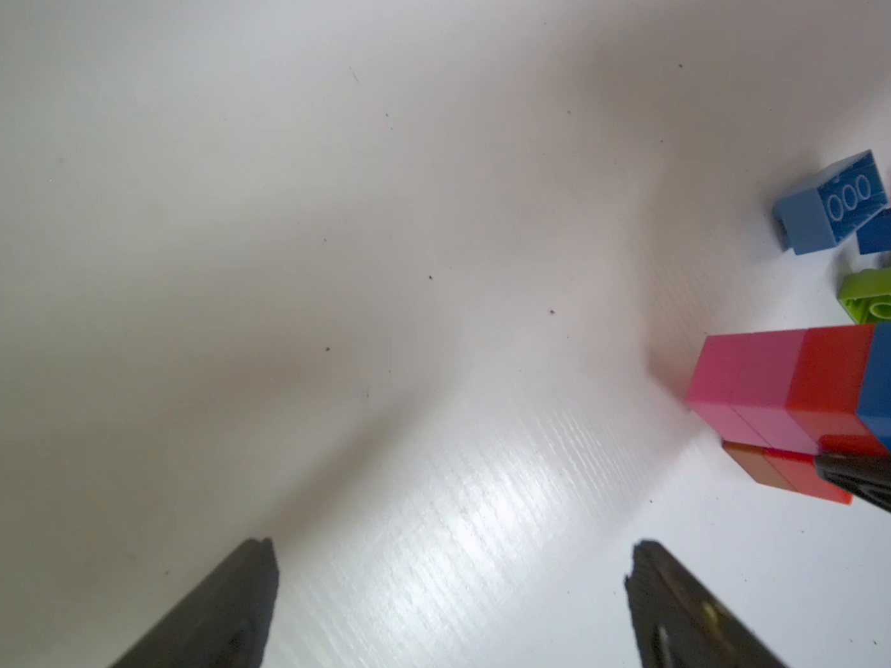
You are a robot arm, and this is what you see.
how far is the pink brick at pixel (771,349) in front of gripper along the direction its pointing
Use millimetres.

81 mm

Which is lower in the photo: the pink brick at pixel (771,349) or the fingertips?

the fingertips

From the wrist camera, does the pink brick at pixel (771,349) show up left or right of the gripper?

right

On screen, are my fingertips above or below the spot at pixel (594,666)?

above

